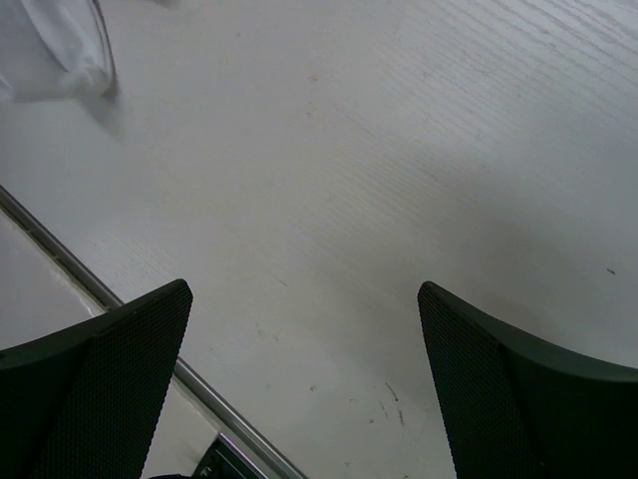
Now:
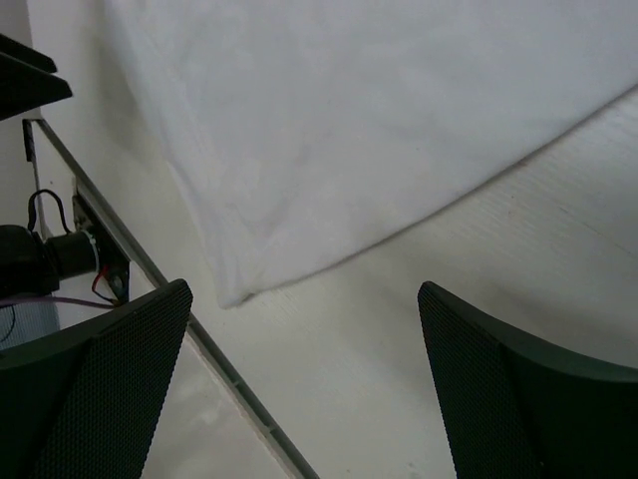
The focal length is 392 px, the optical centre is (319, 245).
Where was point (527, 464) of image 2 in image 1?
on the gripper
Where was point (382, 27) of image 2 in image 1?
out of view
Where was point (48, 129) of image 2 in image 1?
out of view
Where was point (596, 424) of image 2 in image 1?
on the gripper
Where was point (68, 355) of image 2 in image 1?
on the gripper
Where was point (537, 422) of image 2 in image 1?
on the gripper
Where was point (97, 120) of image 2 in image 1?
out of view
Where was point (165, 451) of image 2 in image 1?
hidden
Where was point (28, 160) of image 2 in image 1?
out of view
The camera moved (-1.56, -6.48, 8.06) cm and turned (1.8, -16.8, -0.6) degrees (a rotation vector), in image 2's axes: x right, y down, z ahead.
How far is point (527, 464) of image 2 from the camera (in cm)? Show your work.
In image 1: it moves with the camera, so can't triangulate
Depth by eye ~ 7.5 cm
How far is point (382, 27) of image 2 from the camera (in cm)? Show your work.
In image 1: out of view, so can't triangulate
Depth by eye ~ 18.7 cm
